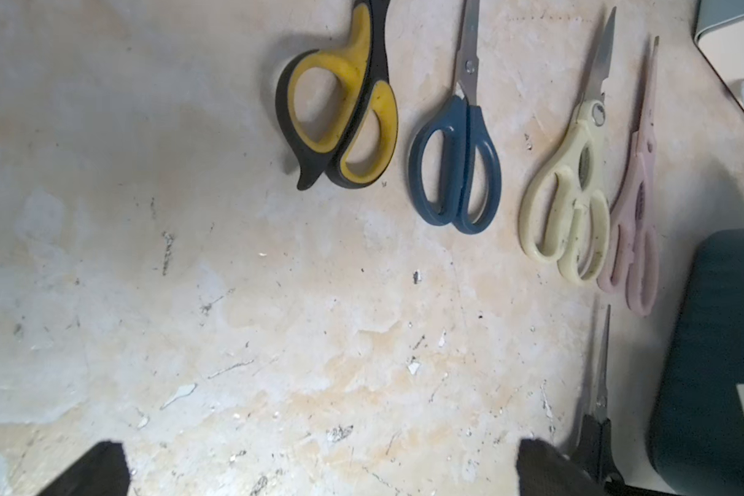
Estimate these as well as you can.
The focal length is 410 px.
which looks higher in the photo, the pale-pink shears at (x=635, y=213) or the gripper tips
The pale-pink shears at (x=635, y=213) is higher in the photo.

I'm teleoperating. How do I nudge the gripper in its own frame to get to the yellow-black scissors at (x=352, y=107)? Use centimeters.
It's 1.1 centimeters right, 4.8 centimeters up and 13.5 centimeters forward.

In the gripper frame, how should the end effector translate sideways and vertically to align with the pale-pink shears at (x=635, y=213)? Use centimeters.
Aligning the claw with the pale-pink shears at (x=635, y=213) in the gripper's own frame takes 24.4 centimeters right and 5.0 centimeters down.

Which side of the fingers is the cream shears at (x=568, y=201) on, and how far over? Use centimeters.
It's 15.8 centimeters right.

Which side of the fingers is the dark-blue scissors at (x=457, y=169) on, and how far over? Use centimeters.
It's 7.1 centimeters right.

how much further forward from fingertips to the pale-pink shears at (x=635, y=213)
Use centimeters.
Roughly 23.3 centimeters.

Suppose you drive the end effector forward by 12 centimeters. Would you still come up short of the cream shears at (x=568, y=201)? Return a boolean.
True

